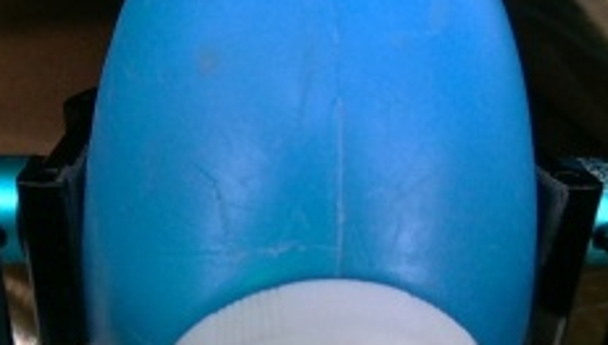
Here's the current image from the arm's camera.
How far away does the blue bottle at (306, 130) sit from the point where this was shot in metres? Roughly is fine. It may not be in the frame, in which case answer "None".

Maybe 0.07 metres.

